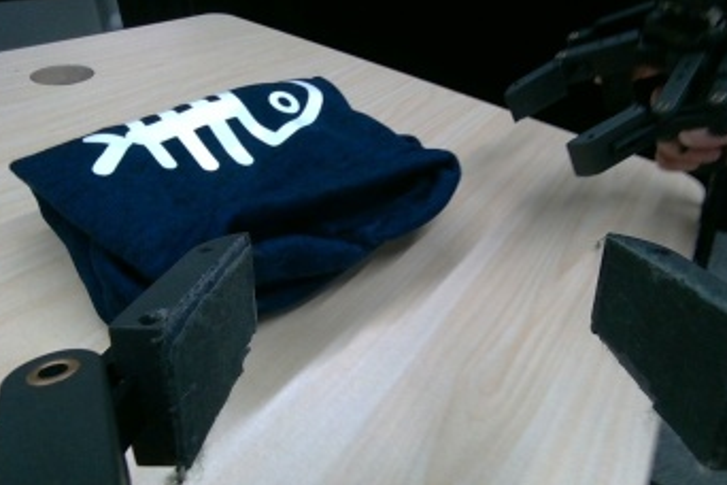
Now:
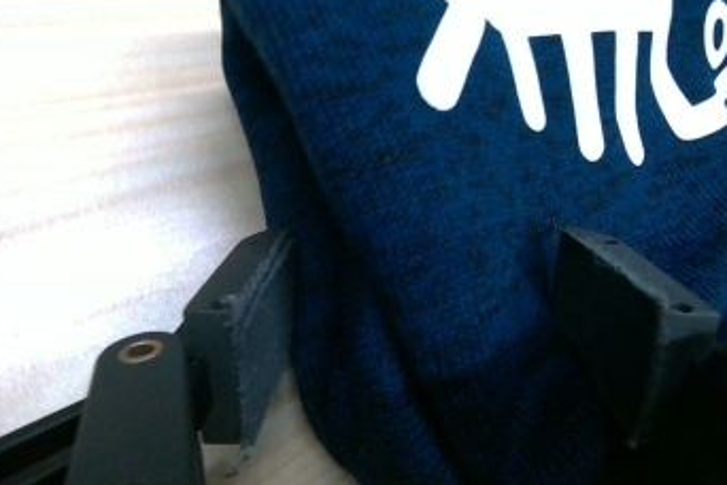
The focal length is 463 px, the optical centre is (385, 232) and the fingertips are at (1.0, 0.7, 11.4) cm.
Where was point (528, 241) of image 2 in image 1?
[173, 201]
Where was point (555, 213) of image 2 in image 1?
[193, 192]
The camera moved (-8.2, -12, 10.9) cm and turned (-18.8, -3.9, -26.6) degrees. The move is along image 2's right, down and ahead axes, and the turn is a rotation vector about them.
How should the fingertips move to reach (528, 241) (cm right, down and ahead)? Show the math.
In image 1: (173, 201)
Lens distortion: small
With the camera's turn undone = (173, 201) rotated by (18.8, 3.9, 26.6) degrees = (263, -49)
Parallax in y = -49 − 241 = -290 px
Pixels from centre = -49 − 232 = -281 px
Depth = (focal length × move down − pixels from centre × move ahead) ÷ parallax = (463 × (-12) − (-281) × 10.9) ÷ (-290) = (-5556 − (-3062.9)) ÷ (-290) = -2493.1 ÷ (-290) = 8.6 cm
Right of the camera = (x − centre x) × depth ÷ focal length = (528 − 385) × 8.6 ÷ 463 = 2.7 cm
Down from the camera = (y − centre y) × depth ÷ focal length = (241 − 232) × 8.6 ÷ 463 = 0.2 cm
Offset = (right, down, depth) − fingertips = (2.7, 0.2, 8.6) − (1.0, 0.7, 11.4) = (1.7, -0.5, -2.8) cm
Would the fingertips close on that exact spot? maybe
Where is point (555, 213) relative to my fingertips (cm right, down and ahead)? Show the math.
In image 1: (193, 192)
Lens distortion: small
With the camera's turn undone = (193, 192) rotated by (18.8, 3.9, 26.6) degrees = (286, -49)
Parallax in x = 286 − 555 = -269 px
Pixels from centre = 286 − 385 = -99 px
Depth = (focal length × move right − pixels from centre × move ahead) ÷ parallax = (463 × (-8.2) − (-99) × 10.9) ÷ (-269) = (-3796.6 − (-1079.1)) ÷ (-269) = -2717.5 ÷ (-269) = 10.1 cm
Right of the camera = (x − centre x) × depth ÷ focal length = (555 − 385) × 10.1 ÷ 463 = 3.7 cm
Down from the camera = (y − centre y) × depth ÷ focal length = (213 − 232) × 10.1 ÷ 463 = -0.4 cm
Offset = (right, down, depth) − fingertips = (3.7, -0.4, 10.1) − (1.0, 0.7, 11.4) = (2.7, -1.1, -1.3) cm
Would the fingertips close on that exact spot? maybe
